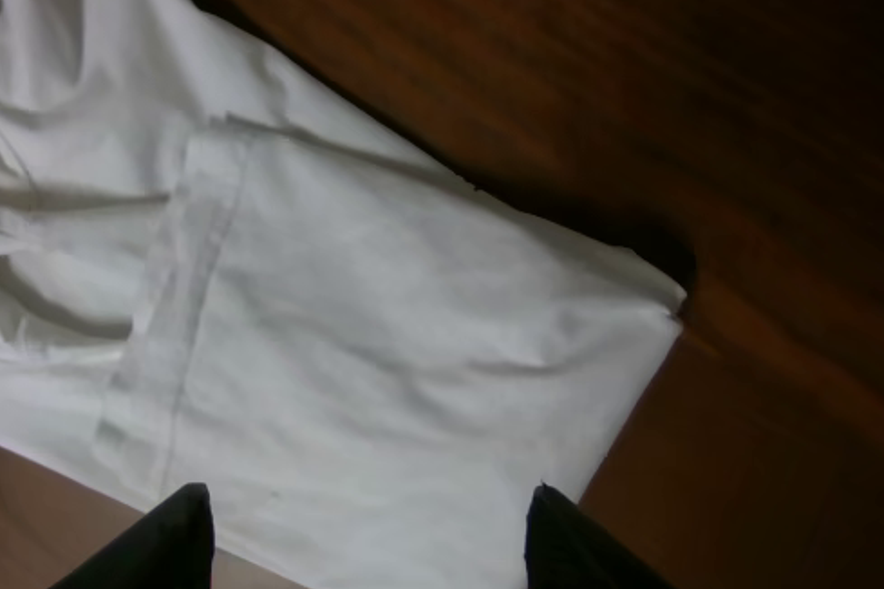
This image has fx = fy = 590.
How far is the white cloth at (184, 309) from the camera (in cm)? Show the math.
Physical span ~ 20.8 cm
Endpoints: (99, 489), (298, 71)
Span in the image = sqrt((298 - 99)**2 + (489 - 71)**2) = 463 px
Depth = focal length * physical span / span in the image = 590 * 20.8 / 463 = 26.5 cm
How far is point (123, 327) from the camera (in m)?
0.259
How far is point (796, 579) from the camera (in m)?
0.238
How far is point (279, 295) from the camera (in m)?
0.245
